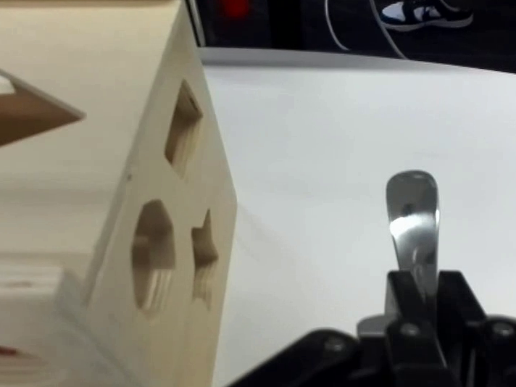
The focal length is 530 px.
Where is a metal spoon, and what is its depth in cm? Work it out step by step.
Position in the image: (413, 211)
Edges: (390, 235), (438, 235)
Span in pixels = 438 - 390 = 48 px
Real span: about 1.6 cm
Depth = focal length * real span / span in pixels = 530 * 1.6 / 48 = 17.7 cm
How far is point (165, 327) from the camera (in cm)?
18.6
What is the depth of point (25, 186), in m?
0.15
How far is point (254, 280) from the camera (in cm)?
28.1
